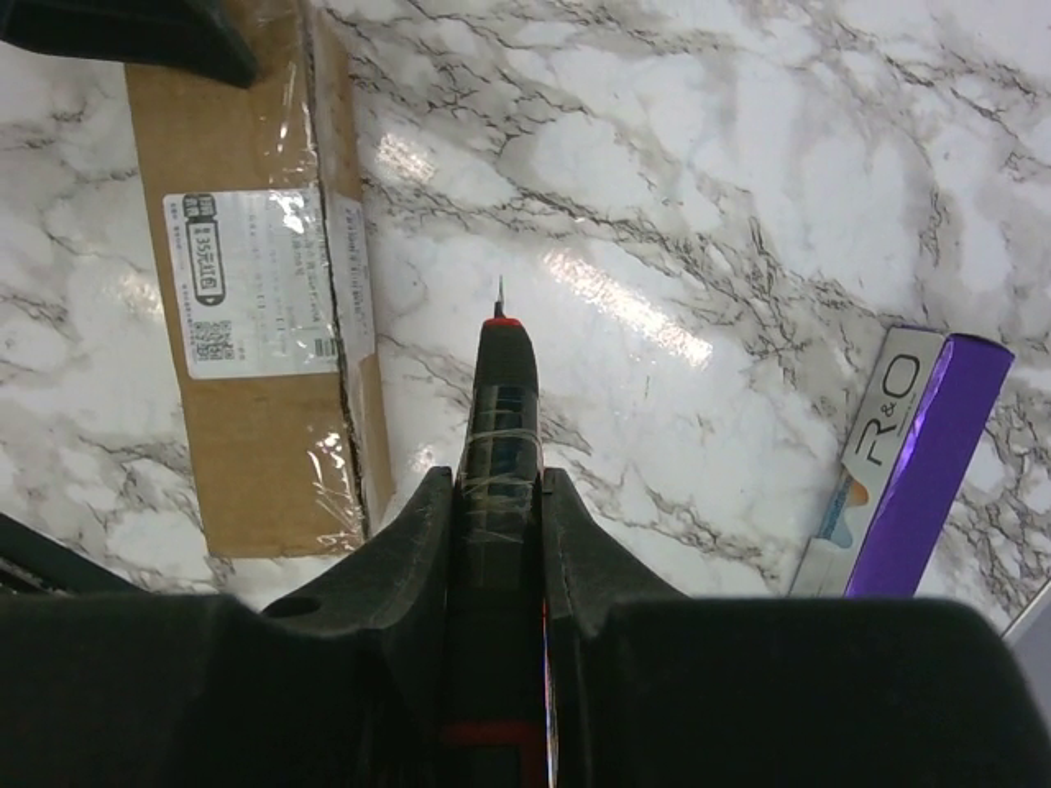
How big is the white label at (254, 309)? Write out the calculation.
Actual size ≈ 7.4 cm
Edges: (241, 193), (262, 374)
Apparent size = √((262 − 241)² + (374 − 193)²) = 182 px
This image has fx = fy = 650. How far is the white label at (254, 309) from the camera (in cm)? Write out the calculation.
Depth = focal length × actual size / apparent size = 650 × 7.4 / 182 = 26.4 cm
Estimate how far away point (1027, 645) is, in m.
0.417
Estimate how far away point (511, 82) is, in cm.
32.7
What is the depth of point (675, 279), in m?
0.352
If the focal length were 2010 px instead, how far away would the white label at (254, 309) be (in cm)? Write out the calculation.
Depth = focal length × actual size / apparent size = 2010 × 7.4 / 182 = 81.7 cm
